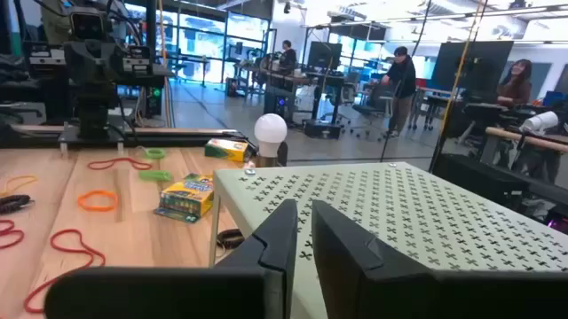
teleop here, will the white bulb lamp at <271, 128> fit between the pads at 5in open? yes
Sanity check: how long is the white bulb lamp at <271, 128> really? about 3.1in
